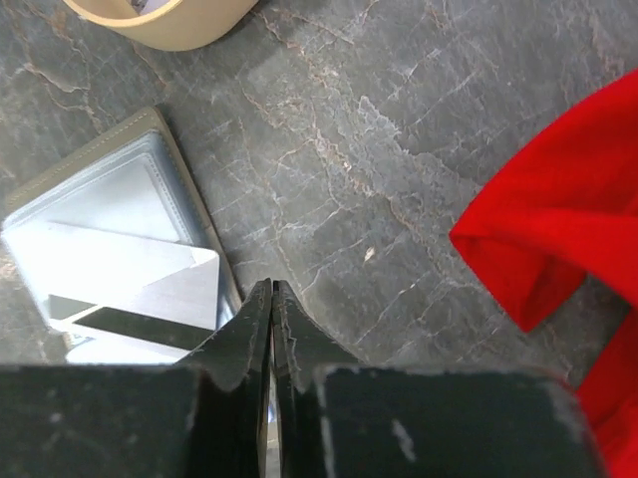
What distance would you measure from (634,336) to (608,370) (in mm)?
15

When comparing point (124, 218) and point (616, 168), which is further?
point (124, 218)

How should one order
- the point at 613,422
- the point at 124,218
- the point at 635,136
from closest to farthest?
the point at 635,136, the point at 613,422, the point at 124,218

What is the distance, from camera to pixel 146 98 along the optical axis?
0.613 ft

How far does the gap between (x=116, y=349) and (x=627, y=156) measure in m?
0.201

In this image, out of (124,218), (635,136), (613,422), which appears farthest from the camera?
(124,218)

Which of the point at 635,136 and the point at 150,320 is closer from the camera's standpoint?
the point at 635,136

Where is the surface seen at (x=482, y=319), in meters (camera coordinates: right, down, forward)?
(0.060, 0.030, 0.167)

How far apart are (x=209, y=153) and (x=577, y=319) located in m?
0.154

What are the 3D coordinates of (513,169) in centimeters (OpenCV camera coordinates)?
(5.9, -2.1, 13.8)

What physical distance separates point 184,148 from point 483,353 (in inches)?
5.80

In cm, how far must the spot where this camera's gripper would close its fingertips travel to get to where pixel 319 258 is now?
3.5

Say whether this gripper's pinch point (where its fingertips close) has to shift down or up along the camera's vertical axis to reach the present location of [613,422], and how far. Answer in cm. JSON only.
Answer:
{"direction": "down", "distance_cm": 4.2}

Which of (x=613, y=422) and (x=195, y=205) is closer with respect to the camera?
(x=613, y=422)

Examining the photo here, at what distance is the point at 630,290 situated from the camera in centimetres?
10.2

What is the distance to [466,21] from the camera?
15.6cm

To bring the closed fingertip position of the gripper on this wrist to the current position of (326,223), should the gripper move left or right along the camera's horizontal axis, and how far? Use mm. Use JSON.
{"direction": "right", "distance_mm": 19}

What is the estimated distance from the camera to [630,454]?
0.469ft

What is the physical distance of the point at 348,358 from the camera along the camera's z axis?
84mm

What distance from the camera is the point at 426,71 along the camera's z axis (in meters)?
0.160

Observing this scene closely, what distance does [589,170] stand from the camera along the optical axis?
12.9cm

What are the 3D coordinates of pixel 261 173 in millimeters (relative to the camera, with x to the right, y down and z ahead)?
(-24, -27, 179)

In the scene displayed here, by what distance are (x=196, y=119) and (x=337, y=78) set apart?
0.205ft

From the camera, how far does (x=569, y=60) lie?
0.494ft

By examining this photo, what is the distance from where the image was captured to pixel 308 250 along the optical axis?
0.585ft

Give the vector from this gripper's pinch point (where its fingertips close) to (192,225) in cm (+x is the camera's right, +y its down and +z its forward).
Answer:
(-3.6, -2.3, 2.8)
